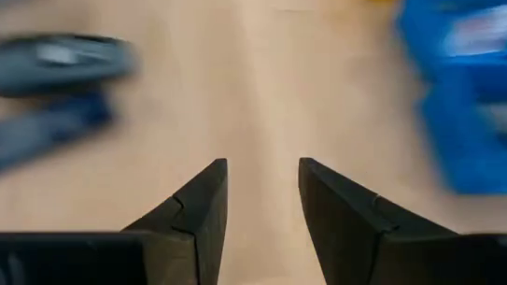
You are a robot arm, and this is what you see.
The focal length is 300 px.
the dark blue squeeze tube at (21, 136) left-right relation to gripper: Left.
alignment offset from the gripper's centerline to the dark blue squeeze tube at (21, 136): Left by 165 millimeters and down by 32 millimeters.
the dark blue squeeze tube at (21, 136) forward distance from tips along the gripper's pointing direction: 101 millimeters.
